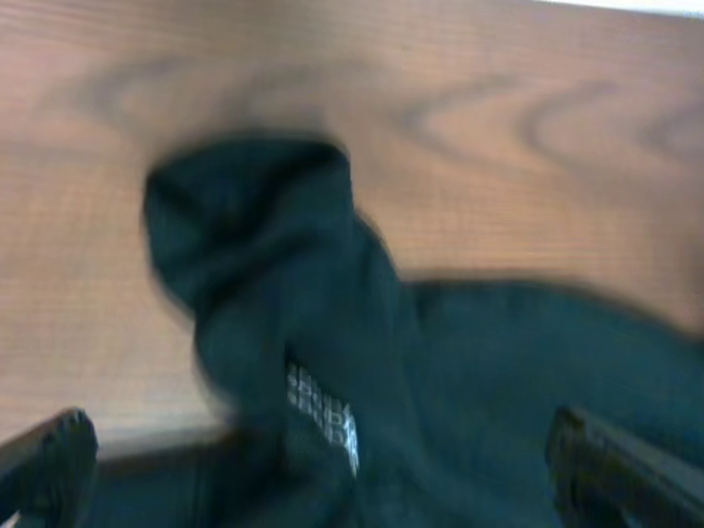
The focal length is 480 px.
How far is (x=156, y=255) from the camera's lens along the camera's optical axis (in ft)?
0.90

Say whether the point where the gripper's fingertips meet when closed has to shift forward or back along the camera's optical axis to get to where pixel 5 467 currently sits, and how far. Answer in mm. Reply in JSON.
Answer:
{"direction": "back", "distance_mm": 25}

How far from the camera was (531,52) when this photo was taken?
356 mm

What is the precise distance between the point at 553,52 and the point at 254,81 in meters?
0.22

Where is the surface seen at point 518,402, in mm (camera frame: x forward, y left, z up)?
(325, -109, -92)

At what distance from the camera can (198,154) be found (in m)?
0.29

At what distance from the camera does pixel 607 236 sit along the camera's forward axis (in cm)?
35.7

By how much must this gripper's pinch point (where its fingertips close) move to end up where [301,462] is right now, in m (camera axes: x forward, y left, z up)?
(0.176, 0.020, -0.080)

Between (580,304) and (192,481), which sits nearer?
(192,481)

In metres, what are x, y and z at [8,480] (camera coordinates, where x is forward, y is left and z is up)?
(0.070, 0.055, -0.034)

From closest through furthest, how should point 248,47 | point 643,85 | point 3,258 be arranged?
1. point 3,258
2. point 248,47
3. point 643,85

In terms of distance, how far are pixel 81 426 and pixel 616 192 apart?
37.6 centimetres

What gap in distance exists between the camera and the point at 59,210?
262 mm

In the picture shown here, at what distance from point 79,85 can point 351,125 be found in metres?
0.17

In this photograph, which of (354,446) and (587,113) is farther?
(587,113)

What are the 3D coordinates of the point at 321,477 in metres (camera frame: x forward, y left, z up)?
(0.272, 0.018, -0.123)

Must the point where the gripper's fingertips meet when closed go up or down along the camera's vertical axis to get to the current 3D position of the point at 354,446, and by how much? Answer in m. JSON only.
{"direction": "down", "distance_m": 0.071}

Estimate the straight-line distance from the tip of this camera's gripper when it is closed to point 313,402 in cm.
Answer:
17.7

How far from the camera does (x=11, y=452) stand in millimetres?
72

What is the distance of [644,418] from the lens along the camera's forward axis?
348mm

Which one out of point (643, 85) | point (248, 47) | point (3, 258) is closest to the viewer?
point (3, 258)

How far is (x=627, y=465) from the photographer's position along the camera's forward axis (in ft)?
0.24

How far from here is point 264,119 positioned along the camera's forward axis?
29.9 cm

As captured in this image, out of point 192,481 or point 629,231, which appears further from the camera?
point 629,231

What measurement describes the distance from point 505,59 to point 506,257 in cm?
14.3

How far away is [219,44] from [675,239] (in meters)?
0.35

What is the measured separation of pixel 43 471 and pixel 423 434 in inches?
9.96
